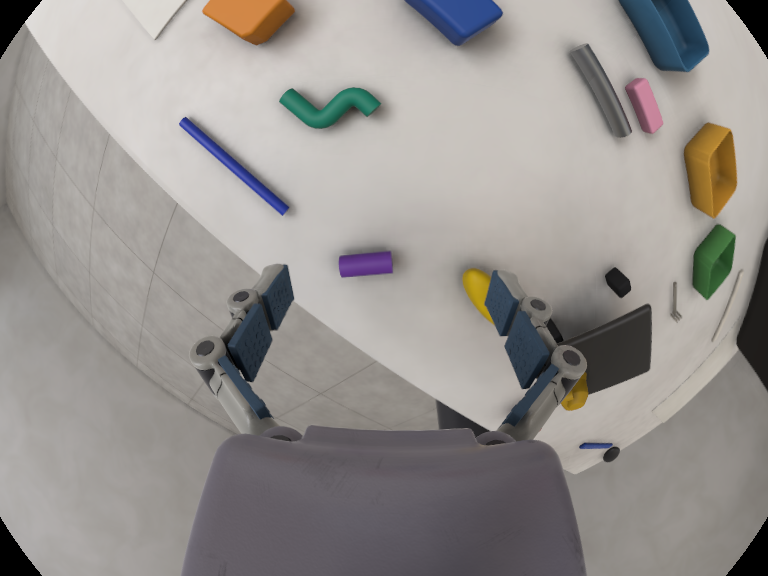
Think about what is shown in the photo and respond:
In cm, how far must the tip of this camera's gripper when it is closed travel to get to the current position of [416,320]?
9.5

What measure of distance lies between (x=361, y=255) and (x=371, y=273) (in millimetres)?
14

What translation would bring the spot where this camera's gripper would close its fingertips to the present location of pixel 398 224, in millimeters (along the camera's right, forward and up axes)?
(7, 39, 41)

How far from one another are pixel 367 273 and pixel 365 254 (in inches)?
0.52

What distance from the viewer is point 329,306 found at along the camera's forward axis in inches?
8.67

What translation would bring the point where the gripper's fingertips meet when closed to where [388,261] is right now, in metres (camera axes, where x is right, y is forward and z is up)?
(0.000, 0.039, 0.015)

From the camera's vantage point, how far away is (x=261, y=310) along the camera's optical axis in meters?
0.106

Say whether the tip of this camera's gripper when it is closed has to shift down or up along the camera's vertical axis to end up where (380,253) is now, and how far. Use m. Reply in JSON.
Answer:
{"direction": "up", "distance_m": 0.021}

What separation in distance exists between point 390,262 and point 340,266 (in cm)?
3.4

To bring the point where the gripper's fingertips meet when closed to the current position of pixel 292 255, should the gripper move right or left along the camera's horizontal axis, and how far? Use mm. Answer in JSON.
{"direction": "left", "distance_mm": 72}

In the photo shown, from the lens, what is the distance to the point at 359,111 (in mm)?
137

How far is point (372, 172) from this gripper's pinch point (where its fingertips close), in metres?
0.074

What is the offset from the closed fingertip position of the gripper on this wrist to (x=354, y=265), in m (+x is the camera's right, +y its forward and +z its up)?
(-0.023, 0.041, 0.013)

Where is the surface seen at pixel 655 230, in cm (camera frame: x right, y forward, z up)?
(26.5, 16.3, 5.6)

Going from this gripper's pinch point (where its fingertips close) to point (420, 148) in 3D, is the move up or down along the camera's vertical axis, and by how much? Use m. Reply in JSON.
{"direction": "up", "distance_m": 0.084}

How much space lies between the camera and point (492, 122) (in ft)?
0.449

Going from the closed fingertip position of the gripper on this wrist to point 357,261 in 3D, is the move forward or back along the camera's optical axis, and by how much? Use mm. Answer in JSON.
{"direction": "forward", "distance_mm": 41}

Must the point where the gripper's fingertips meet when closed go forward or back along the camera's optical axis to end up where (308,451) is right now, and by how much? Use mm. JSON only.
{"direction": "back", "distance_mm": 95}

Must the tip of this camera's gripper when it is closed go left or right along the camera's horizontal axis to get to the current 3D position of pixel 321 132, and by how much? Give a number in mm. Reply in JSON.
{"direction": "left", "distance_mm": 42}

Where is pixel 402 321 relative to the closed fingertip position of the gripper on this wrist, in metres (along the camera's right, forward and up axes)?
(0.012, 0.087, -0.031)
